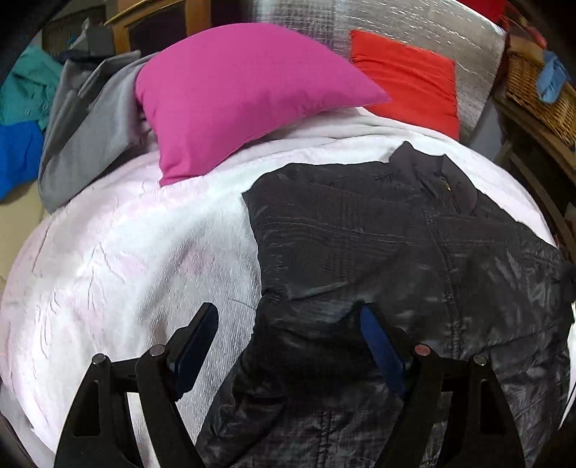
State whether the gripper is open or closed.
The gripper is open.
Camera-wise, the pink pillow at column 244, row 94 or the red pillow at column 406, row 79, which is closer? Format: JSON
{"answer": "pink pillow"}
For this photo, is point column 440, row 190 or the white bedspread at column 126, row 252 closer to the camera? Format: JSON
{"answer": "white bedspread at column 126, row 252"}
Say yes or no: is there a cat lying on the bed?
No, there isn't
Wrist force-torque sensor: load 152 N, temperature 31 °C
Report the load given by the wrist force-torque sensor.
The wrist sensor reads a load of 152 N.
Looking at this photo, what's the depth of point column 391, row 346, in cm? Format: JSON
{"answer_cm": 7.1}
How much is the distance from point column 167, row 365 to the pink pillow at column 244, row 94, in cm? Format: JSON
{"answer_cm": 29.9}
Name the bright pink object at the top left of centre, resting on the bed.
A pillow
